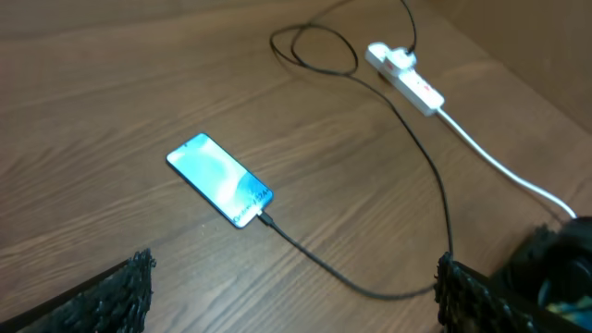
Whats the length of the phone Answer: 6.2 inches
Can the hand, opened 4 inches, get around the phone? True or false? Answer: True
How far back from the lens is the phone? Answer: 17.3 inches
